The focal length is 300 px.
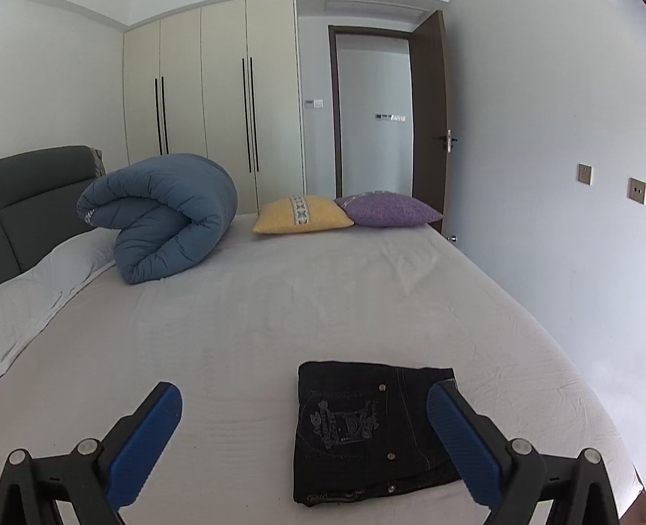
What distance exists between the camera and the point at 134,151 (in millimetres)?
2351

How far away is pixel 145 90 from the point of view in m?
2.165

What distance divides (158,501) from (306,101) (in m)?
3.138

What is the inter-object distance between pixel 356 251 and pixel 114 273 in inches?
38.97

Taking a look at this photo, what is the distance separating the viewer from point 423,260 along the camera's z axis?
99.2cm

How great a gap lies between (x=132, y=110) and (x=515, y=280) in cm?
359.5

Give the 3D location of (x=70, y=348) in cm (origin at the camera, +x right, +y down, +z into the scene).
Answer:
(-66.6, 21.1, 55.3)

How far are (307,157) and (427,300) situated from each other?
2324 millimetres

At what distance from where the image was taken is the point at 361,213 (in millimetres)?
1338

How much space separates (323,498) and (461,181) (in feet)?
8.503

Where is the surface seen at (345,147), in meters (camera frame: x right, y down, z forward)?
(0.292, -1.412, 3.465)

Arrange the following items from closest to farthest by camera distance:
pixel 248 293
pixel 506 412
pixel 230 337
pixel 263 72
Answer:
pixel 506 412, pixel 230 337, pixel 248 293, pixel 263 72

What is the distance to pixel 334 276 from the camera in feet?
2.988

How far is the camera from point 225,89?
228.8 cm

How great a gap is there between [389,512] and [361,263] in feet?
2.583

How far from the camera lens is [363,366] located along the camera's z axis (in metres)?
0.508

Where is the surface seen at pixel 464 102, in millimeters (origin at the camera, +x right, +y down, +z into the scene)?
(1234, -1397, 2100)

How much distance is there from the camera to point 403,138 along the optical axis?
11.308 ft

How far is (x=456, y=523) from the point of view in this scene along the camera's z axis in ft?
0.761

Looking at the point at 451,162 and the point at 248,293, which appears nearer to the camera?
the point at 248,293

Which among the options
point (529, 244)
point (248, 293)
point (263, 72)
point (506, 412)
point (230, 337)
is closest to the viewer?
point (506, 412)

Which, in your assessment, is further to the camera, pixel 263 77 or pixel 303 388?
pixel 263 77
